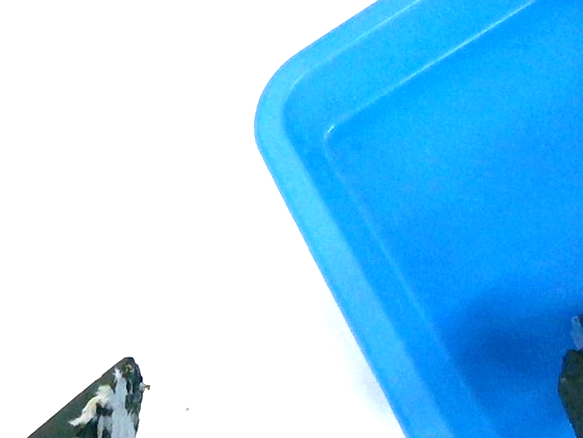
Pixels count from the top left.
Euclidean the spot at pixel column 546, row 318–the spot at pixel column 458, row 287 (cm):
3.2
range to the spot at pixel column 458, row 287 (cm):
19.2
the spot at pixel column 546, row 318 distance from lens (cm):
17.7
